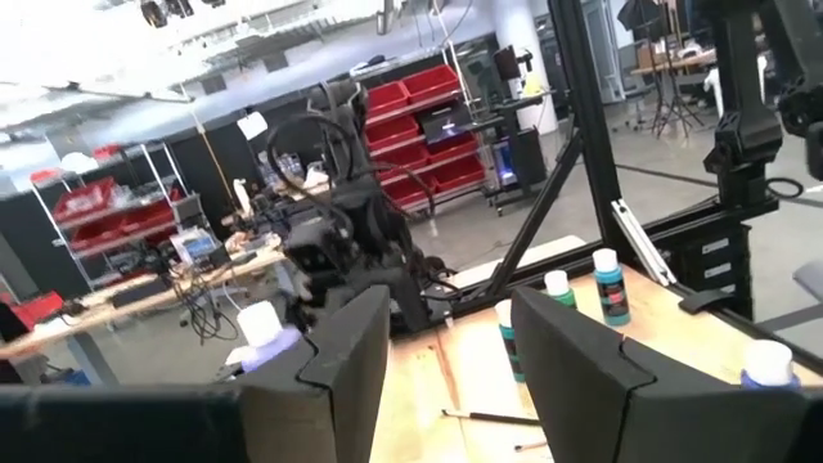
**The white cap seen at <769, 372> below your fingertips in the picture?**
Yes

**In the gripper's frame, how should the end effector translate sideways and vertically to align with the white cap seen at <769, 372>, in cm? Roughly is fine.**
Right 24 cm, down 14 cm

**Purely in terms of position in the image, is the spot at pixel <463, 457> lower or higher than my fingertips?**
Lower

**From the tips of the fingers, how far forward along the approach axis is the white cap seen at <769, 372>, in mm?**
Around 147 mm

